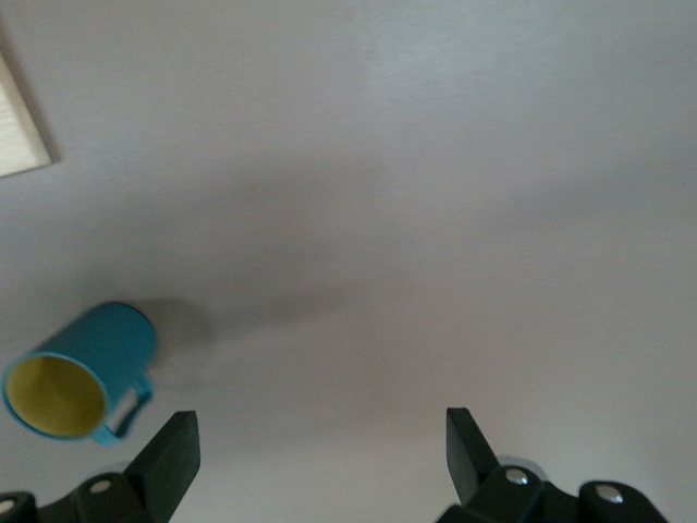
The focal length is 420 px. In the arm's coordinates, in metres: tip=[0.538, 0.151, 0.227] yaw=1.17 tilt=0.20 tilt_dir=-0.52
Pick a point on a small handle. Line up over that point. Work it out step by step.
Small handle: at (105, 436)
Where the gripper would land: (341, 251)
Gap right in the image: about -0.208 m
Gap up in the image: about -0.147 m
Image right, in the arm's axes = (cos(yaw), sin(yaw)) = (cos(1.17), sin(1.17)) = (0.390, 0.921)
Image up, in the arm's axes = (-sin(yaw), cos(yaw)) = (-0.921, 0.390)
Move = gap right * image right + gap up * image up = -0.208 * (0.390, 0.921) + (-0.147) * (-0.921, 0.390) = (0.054, -0.249) m
Goal = tip + move = (0.538, 0.151) + (0.054, -0.249) = (0.592, -0.098) m
Length of the move = sqrt(0.054^2 + (-0.249)^2) = 0.255 m
Lined up already (within 0.02 m)? 0.255 >= 0.02, so no
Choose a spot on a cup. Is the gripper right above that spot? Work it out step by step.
Cup: at (63, 389)
Where the gripper would land: (341, 251)
Gap right in the image: about -0.239 m
Gap up in the image: about -0.103 m
Image right, in the arm's axes = (cos(yaw), sin(yaw)) = (cos(1.17), sin(1.17)) = (0.390, 0.921)
Image up, in the arm's axes = (-sin(yaw), cos(yaw)) = (-0.921, 0.390)
Move = gap right * image right + gap up * image up = -0.239 * (0.390, 0.921) + (-0.103) * (-0.921, 0.390) = (0.002, -0.260) m
Goal = tip + move = (0.538, 0.151) + (0.002, -0.260) = (0.540, -0.109) m
Length of the move = sqrt(0.002^2 + (-0.260)^2) = 0.260 m
Lined up (within 0.02 m)? 0.260 >= 0.02, so no
